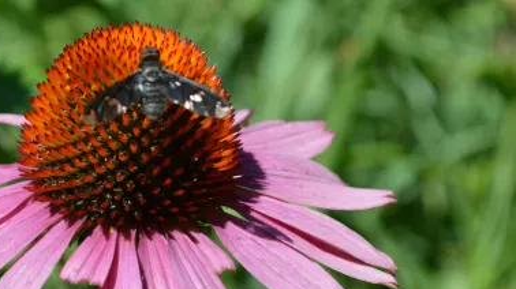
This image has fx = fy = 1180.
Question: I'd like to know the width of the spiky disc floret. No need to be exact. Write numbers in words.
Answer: Three centimetres.

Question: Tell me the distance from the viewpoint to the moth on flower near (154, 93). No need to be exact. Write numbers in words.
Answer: Eighteen centimetres.

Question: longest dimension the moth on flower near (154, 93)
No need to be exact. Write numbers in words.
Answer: Two centimetres.

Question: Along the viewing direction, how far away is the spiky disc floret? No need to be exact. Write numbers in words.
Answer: Nineteen centimetres.

